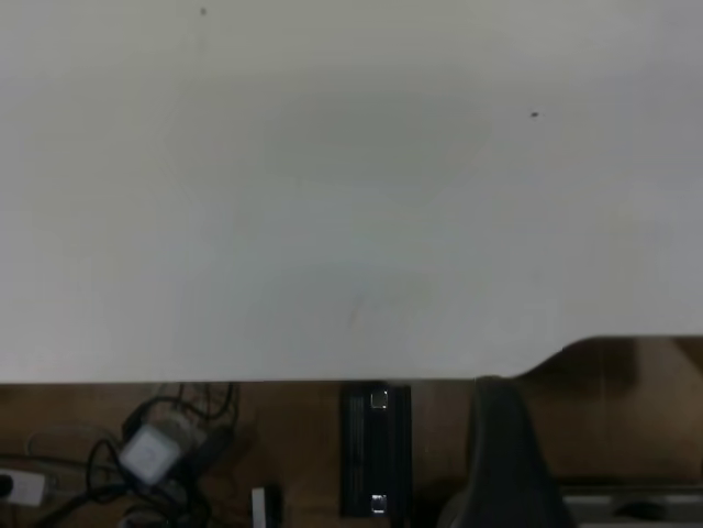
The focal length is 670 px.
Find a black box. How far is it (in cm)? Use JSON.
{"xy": [375, 451], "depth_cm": 116.1}
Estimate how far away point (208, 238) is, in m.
0.401
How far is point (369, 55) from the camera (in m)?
0.418
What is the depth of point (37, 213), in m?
0.403
